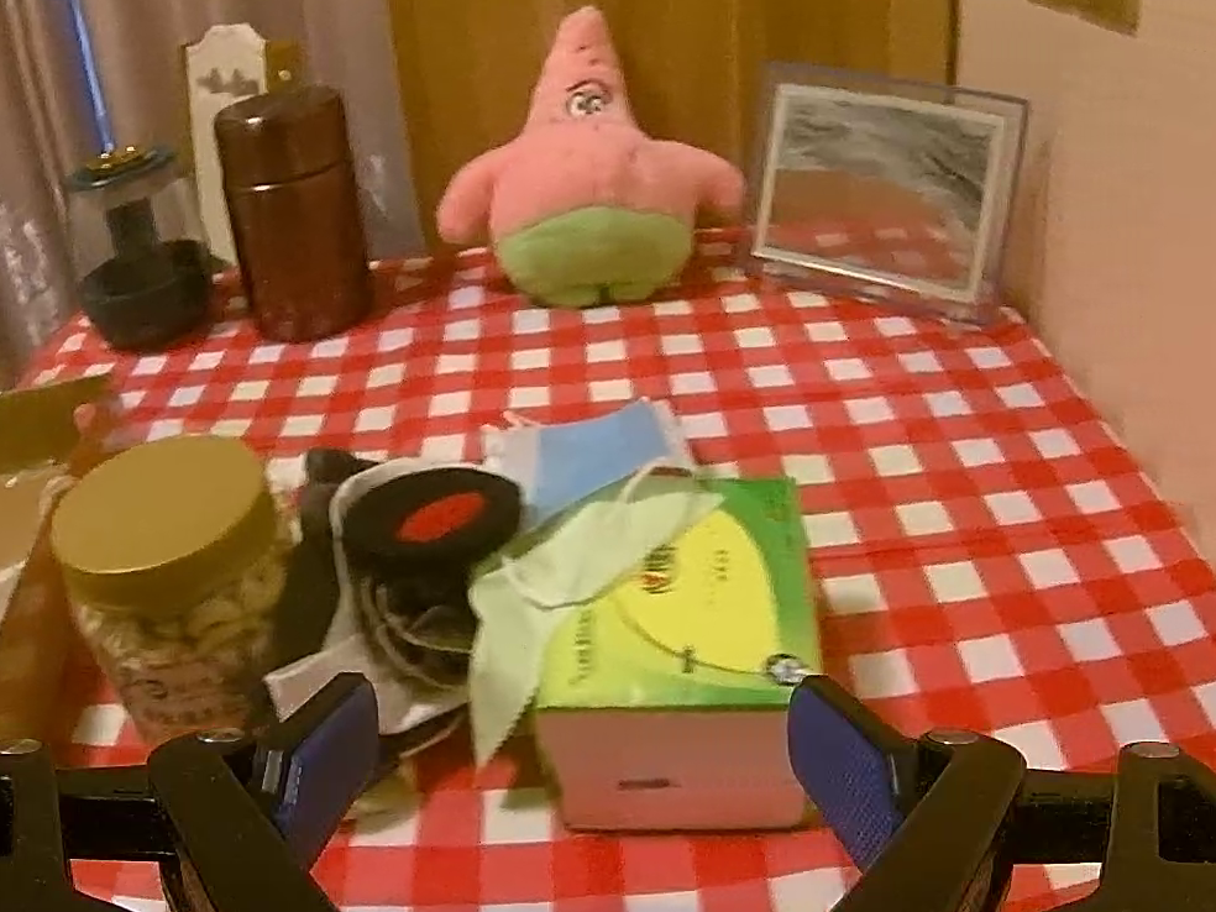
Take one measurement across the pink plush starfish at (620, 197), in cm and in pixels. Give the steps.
True span ~ 16.7 cm
Endpoints: (522, 127), (694, 250)
Span in pixels = sqrt((694 - 522)**2 + (250 - 127)**2) = 211 px
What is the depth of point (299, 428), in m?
0.625
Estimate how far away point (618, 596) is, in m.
0.337
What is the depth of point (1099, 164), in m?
0.521
